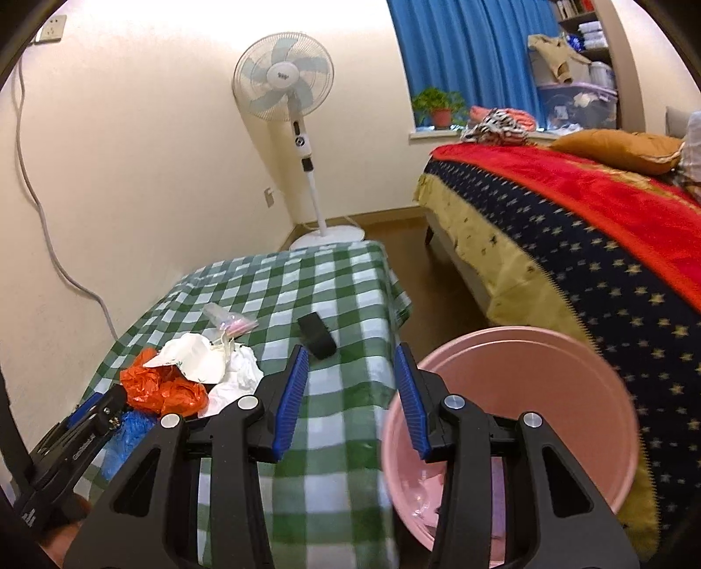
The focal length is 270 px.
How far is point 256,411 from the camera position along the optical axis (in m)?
0.07

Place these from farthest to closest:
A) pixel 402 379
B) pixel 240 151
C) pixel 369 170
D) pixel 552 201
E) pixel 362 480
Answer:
pixel 369 170, pixel 240 151, pixel 552 201, pixel 362 480, pixel 402 379

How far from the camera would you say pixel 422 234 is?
1339 millimetres

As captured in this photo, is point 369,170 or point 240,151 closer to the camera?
point 240,151

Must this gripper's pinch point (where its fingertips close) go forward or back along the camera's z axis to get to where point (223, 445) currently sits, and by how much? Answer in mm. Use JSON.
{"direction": "back", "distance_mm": 72}

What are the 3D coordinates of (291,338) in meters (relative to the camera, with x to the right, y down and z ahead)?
(-0.070, 0.060, 0.313)

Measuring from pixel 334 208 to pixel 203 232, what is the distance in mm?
919

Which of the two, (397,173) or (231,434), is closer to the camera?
(231,434)

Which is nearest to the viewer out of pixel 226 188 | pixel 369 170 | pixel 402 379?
pixel 402 379

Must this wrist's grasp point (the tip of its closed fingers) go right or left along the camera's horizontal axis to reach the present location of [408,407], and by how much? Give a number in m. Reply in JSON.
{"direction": "right", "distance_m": 0.020}

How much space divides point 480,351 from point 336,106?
1.38 metres

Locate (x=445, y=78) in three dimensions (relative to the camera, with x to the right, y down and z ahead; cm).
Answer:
(72.8, -159.5, 149.7)

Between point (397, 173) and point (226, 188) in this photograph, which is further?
point (397, 173)

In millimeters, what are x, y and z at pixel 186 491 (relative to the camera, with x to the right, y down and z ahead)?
(-45, 56, 48)

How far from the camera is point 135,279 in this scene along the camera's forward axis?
428 mm

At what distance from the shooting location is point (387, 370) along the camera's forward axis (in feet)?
0.82

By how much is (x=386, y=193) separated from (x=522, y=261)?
47.81 inches

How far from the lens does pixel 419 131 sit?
1.28 metres

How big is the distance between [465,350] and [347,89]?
1404mm

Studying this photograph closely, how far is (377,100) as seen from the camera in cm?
116.4

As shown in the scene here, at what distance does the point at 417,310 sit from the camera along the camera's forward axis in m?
0.89

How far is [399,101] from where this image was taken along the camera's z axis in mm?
1165

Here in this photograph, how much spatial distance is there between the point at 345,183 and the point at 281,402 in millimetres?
1473

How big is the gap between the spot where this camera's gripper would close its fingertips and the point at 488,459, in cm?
8.5

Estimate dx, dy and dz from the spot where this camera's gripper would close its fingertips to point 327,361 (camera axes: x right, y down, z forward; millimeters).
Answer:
(-24, 40, 140)

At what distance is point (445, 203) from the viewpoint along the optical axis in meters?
0.75

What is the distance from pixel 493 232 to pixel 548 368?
29.2cm
